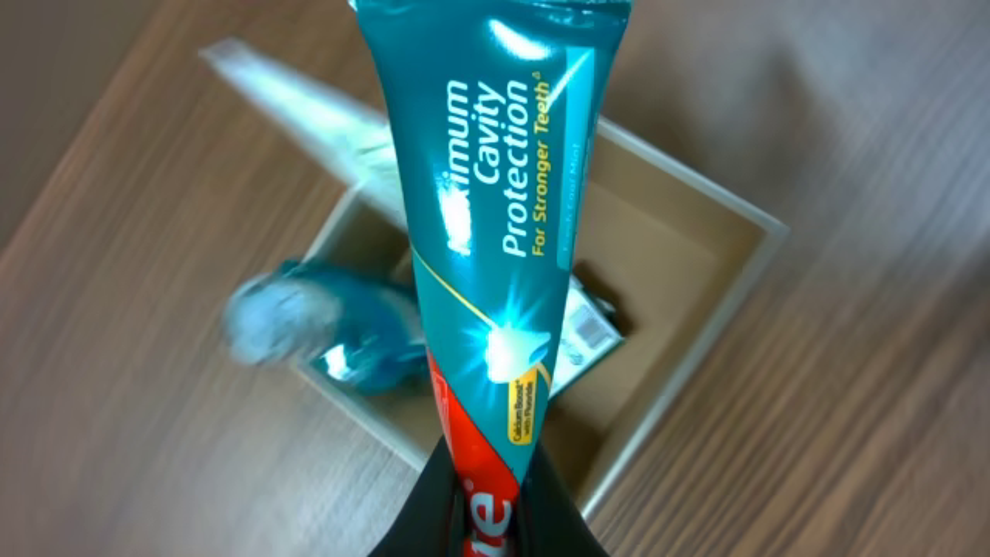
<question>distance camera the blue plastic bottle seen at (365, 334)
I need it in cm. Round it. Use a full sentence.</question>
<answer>From the viewpoint of this photo, the blue plastic bottle seen at (365, 334) is 22 cm away.</answer>
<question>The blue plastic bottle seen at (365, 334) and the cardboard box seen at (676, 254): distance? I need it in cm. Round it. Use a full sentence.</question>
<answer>A straight line from the blue plastic bottle seen at (365, 334) to the cardboard box seen at (676, 254) would be 20 cm long.</answer>
